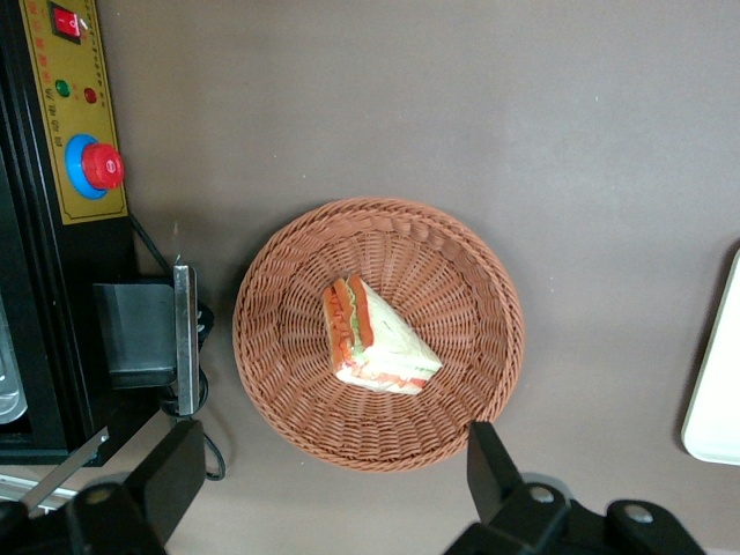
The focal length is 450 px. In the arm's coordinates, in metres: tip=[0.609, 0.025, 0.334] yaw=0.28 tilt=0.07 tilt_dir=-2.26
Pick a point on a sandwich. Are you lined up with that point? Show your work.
Sandwich: at (378, 355)
Spot straight below the gripper: (377, 271)
Error right in the image ≈ 0.005 m
Error up in the image ≈ -0.052 m
Image right, in the arm's axes = (cos(yaw), sin(yaw)) = (cos(0.28), sin(0.28)) = (0.961, 0.276)
Image up, in the arm's axes = (-sin(yaw), cos(yaw)) = (-0.276, 0.961)
Move = error right × image right + error up × image up = 0.005 × (0.961, 0.276) + (-0.052) × (-0.276, 0.961) = (0.019, -0.049) m
Goal = tip + move = (0.609, 0.025) + (0.019, -0.049) = (0.628, -0.024) m
Length of the move = √(0.019² + (-0.049)²) = 0.053 m
Lined up (within 0.02 m)? 0.053 ≥ 0.02, so no
